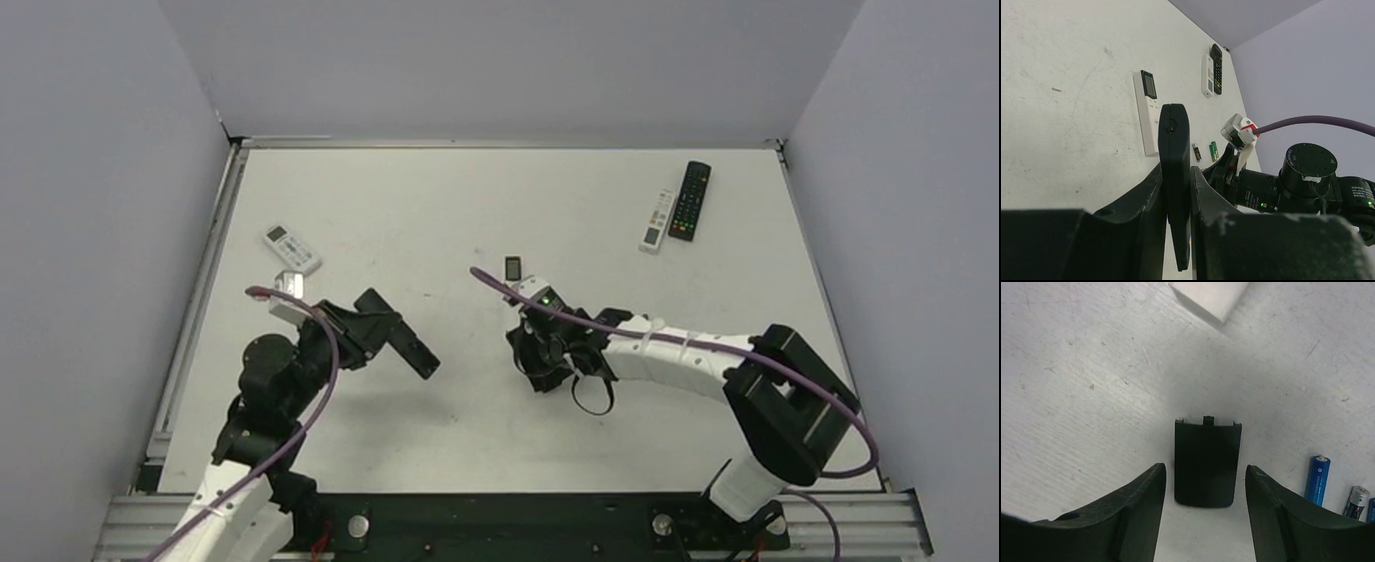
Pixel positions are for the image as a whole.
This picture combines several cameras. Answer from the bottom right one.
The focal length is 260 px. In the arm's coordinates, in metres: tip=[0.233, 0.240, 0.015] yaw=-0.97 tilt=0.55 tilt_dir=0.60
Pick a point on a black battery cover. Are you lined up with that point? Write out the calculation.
Black battery cover: pixel (1206, 459)
Going straight down, the gripper lands at: (1204, 470)
Error right in the picture ~ 0.001 m
Error up in the picture ~ 0.012 m
Picture right, in the arm's axes = (cos(yaw), sin(yaw)) = (cos(-0.97), sin(-0.97)) = (0.565, -0.825)
Picture up, in the arm's axes = (-sin(yaw), cos(yaw)) = (0.825, 0.565)
Move = error right * picture right + error up * picture up = 0.001 * (0.565, -0.825) + 0.012 * (0.825, 0.565) = (0.010, 0.006) m
Goal = tip + move = (0.233, 0.240) + (0.010, 0.006) = (0.243, 0.246) m
Distance to move = sqrt(0.010**2 + 0.006**2) = 0.012 m
Lined up (within 0.02 m)? 0.012 < 0.02, so yes
